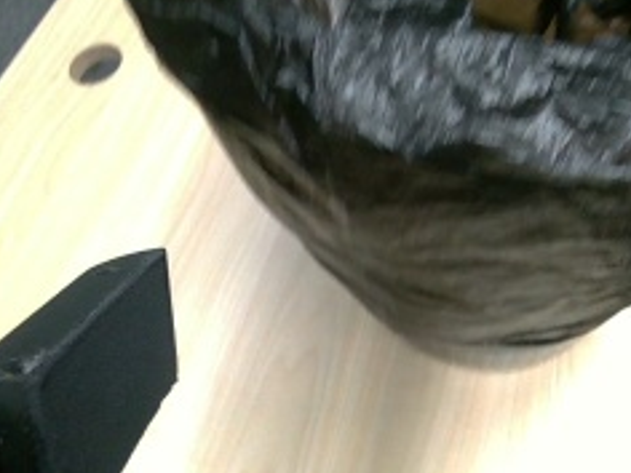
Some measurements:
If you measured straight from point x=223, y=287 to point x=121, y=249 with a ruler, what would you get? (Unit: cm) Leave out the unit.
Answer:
8.9
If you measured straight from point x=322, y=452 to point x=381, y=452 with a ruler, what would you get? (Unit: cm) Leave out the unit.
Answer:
3.6
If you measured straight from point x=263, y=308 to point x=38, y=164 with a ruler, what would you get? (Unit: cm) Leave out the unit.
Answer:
24.1
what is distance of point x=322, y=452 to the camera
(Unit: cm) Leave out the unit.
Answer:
35.4
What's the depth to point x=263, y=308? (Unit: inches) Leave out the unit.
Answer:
15.9
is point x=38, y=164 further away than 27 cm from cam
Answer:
yep
